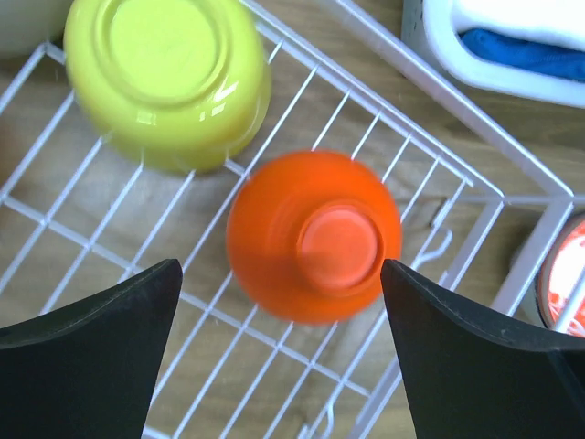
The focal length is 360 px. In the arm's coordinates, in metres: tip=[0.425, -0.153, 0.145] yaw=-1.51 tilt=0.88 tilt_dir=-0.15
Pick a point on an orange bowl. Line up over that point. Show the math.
Orange bowl: pixel (313, 221)
Where the gripper would land: (263, 257)
Error right in the picture: about 0.022 m
Error up in the picture: about 0.019 m
Picture right, in the arm's axes = (cos(yaw), sin(yaw)) = (cos(-1.51), sin(-1.51)) = (0.061, -0.998)
Picture up, in the arm's axes = (-sin(yaw), cos(yaw)) = (0.998, 0.061)
Move = error right * picture right + error up * picture up = 0.022 * (0.061, -0.998) + 0.019 * (0.998, 0.061) = (0.020, -0.021) m
Goal = tip + move = (0.425, -0.153) + (0.020, -0.021) = (0.445, -0.174) m
Length of the move = sqrt(0.020^2 + (-0.021)^2) = 0.029 m
Lined up to begin with (within 0.02 m)? 0.029 >= 0.02, so no
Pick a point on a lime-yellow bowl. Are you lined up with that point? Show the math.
Lime-yellow bowl: pixel (169, 75)
Where the gripper would land: (263, 257)
Error right in the picture: about -0.046 m
Error up in the picture: about 0.087 m
Picture right, in the arm's axes = (cos(yaw), sin(yaw)) = (cos(-1.51), sin(-1.51)) = (0.061, -0.998)
Picture up, in the arm's axes = (-sin(yaw), cos(yaw)) = (0.998, 0.061)
Move = error right * picture right + error up * picture up = -0.046 * (0.061, -0.998) + 0.087 * (0.998, 0.061) = (0.084, 0.051) m
Goal = tip + move = (0.425, -0.153) + (0.084, 0.051) = (0.509, -0.102) m
Length of the move = sqrt(0.084^2 + 0.051^2) = 0.098 m
Lined up (within 0.02 m)? 0.098 >= 0.02, so no
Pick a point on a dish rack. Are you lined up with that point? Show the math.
Dish rack: pixel (281, 421)
Where the gripper would land: (263, 257)
Error right in the picture: about 0.028 m
Error up in the picture: about -0.143 m
Picture right, in the arm's axes = (cos(yaw), sin(yaw)) = (cos(-1.51), sin(-1.51)) = (0.061, -0.998)
Picture up, in the arm's axes = (-sin(yaw), cos(yaw)) = (0.998, 0.061)
Move = error right * picture right + error up * picture up = 0.028 * (0.061, -0.998) + (-0.143) * (0.998, 0.061) = (-0.141, -0.037) m
Goal = tip + move = (0.425, -0.153) + (-0.141, -0.037) = (0.284, -0.190) m
Length of the move = sqrt((-0.141)^2 + (-0.037)^2) = 0.146 m
Lined up (within 0.02 m)? 0.146 >= 0.02, so no
